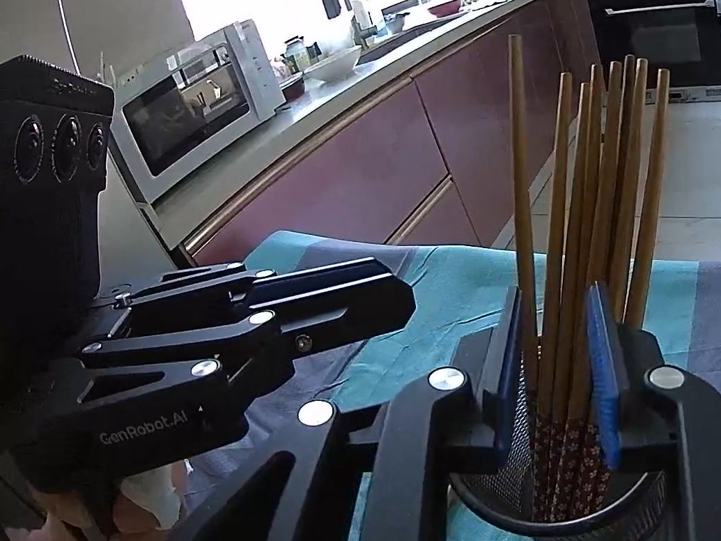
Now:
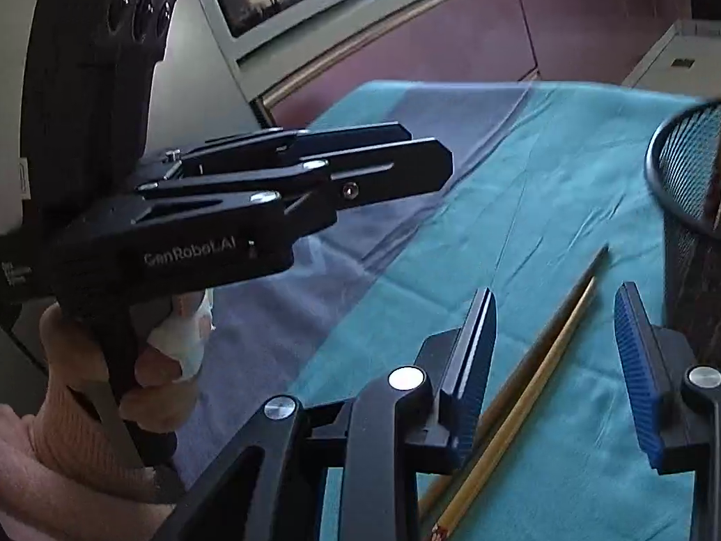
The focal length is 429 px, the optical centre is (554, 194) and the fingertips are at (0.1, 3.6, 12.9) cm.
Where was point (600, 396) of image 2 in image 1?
out of view
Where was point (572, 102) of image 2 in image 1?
[444, 270]
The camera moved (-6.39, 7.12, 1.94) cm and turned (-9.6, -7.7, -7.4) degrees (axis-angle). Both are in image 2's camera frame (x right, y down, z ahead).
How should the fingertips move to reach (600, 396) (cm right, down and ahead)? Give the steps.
In image 1: out of view, so can't triangulate
Estimated depth ≈ 17.7 cm
Right of the camera ≈ 2.1 cm
Down from the camera ≈ 9.1 cm
Offset = (right, down, depth) - fingertips = (2.1, 9.1, 17.7) - (0.1, 3.6, 12.9) = (2.0, 5.5, 4.8) cm
Between the fingers? no
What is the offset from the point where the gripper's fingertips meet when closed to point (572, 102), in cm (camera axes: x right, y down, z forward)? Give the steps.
In image 1: (444, 270)
Lens distortion: small
Corrected for the turn = (444, 270) rotated by (9.6, 7.7, 7.4) degrees = (501, 186)
Shift in y = 186 - 102 = 84 px
Pixels from centre = 186 - 194 = -8 px
Depth = (focal length * move down - pixels from centre * move ahead) / shift = (429 * 7.12 - (-8) * 1.94) / 84 = (3054.48 - (-15.52)) / 84 = 3070 / 84 = 36.5 cm
Right of the camera = (x - centre x) * depth / focal length = (572 - 554) * 36.5 / 429 = 1.5 cm
Down from the camera = (y - centre y) * depth / focal length = (102 - 194) * 36.5 / 429 = -7.8 cm
Offset = (right, down, depth) - fingertips = (1.5, -7.8, 36.5) - (0.1, 3.6, 12.9) = (1.4, -11.4, 23.6) cm
Between the fingers? no
